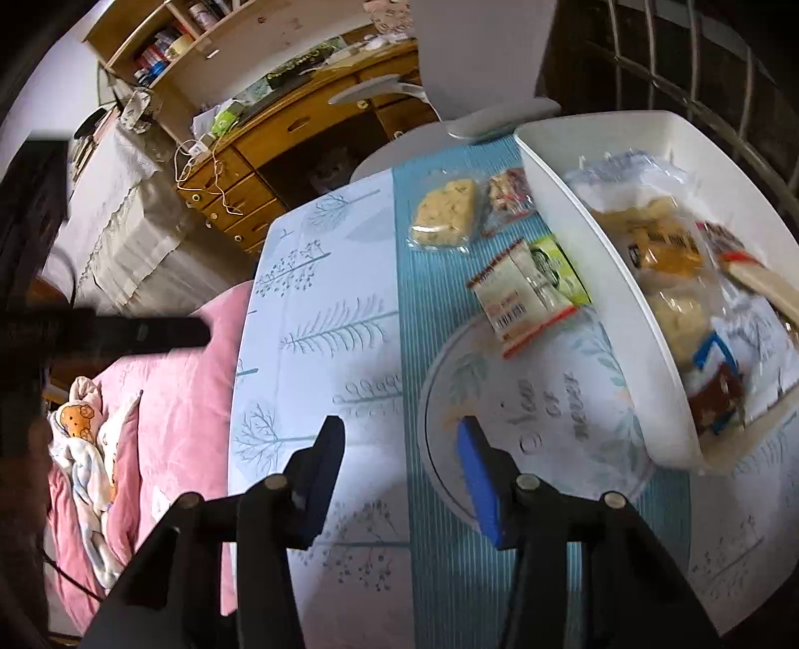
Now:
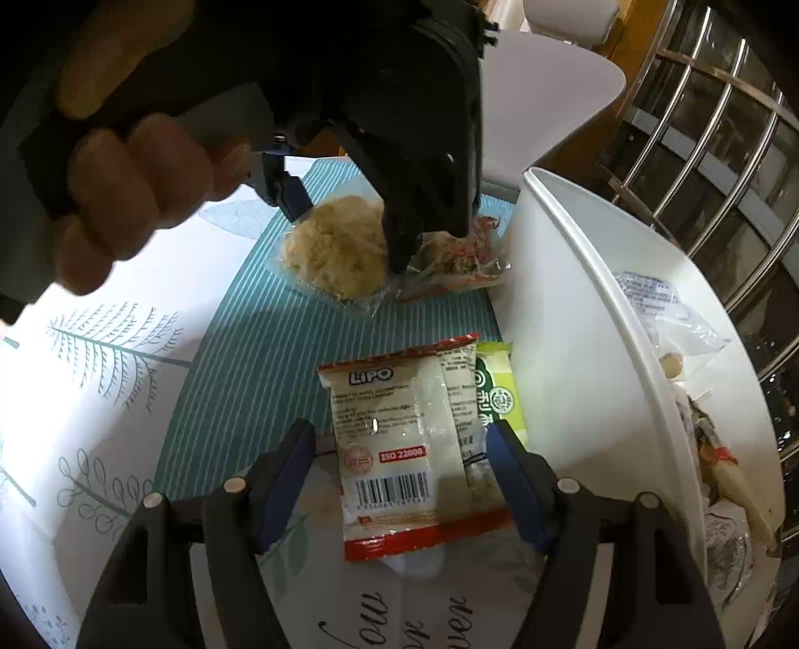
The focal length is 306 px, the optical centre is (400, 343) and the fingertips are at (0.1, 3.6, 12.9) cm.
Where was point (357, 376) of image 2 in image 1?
[482, 279]
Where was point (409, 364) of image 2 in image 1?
[499, 264]
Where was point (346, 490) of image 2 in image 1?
[495, 327]
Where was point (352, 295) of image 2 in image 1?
[463, 242]
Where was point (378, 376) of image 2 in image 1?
[489, 275]
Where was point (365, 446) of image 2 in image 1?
[495, 303]
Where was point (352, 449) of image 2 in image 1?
[490, 306]
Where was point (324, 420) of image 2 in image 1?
[475, 305]
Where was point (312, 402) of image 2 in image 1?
[467, 300]
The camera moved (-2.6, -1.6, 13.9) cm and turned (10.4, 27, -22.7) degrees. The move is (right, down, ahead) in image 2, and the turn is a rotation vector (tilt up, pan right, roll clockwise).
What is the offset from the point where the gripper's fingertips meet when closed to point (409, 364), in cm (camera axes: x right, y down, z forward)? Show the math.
In image 1: (499, 264)
Lens distortion: too large to triangulate
Estimated depth: about 12.7 cm
Right of the camera = (x - centre x) * depth / focal length = (409 - 400) * 12.7 / 306 = 0.4 cm
Down from the camera = (y - centre y) * depth / focal length = (364 - 343) * 12.7 / 306 = 0.9 cm
From the fingertips = (right, down, depth) - fingertips = (0.4, 0.9, 12.7) - (0.1, 3.6, 12.9) = (0.3, -2.7, -0.2) cm
If I closed now, would that point be between the fingertips? no
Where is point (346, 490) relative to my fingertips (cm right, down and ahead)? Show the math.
In image 1: (495, 327)
Lens distortion: too large to triangulate
Estimated depth: about 11.0 cm
Right of the camera: about -2.1 cm
Down from the camera: about 5.8 cm
From the fingertips = (right, down, depth) - fingertips = (-2.1, 5.8, 11.0) - (0.1, 3.6, 12.9) = (-2.2, 2.2, -1.9) cm
If I closed now, would that point be between the fingertips? maybe
